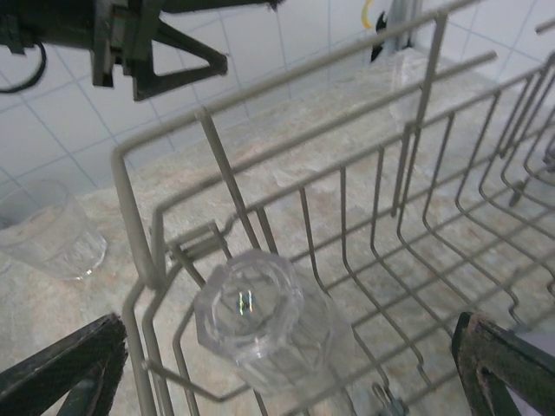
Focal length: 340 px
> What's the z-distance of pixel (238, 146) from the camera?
Depth: 48.3 cm.
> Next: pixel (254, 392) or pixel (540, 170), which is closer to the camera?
Pixel (254, 392), by the look of it.
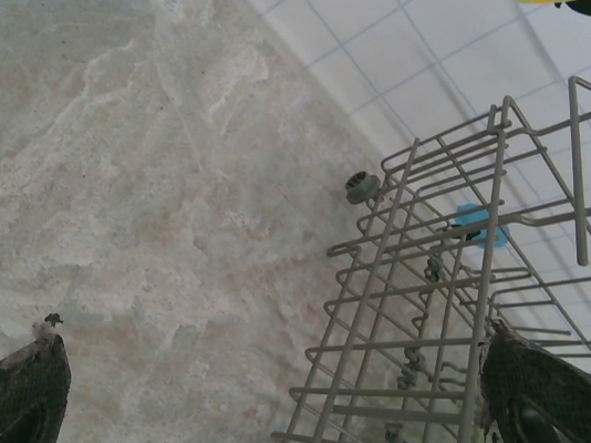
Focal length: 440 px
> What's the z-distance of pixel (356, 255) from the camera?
Depth: 41.4 cm.
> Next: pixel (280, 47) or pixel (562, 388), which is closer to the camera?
Pixel (562, 388), by the look of it.
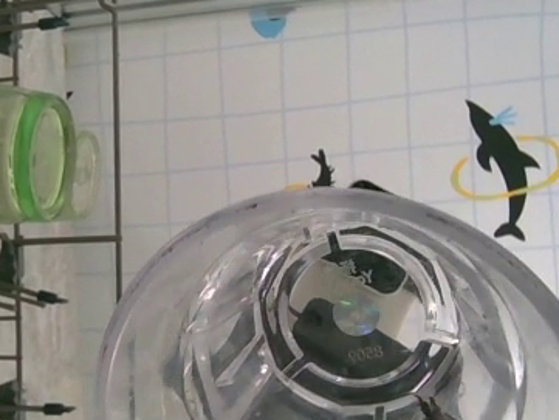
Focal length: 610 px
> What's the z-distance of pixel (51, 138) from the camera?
Depth: 27.8 cm.
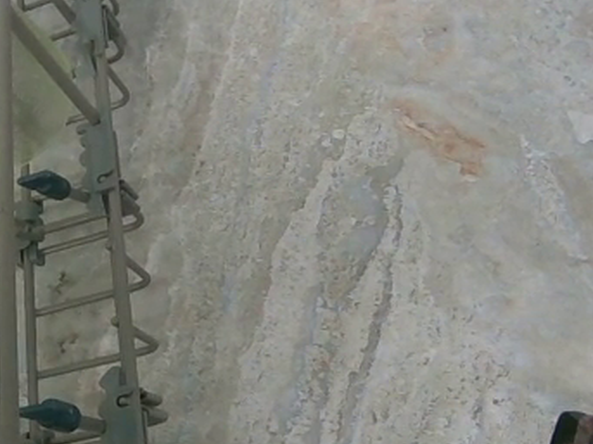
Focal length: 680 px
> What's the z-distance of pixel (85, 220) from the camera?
Depth: 34.5 cm.
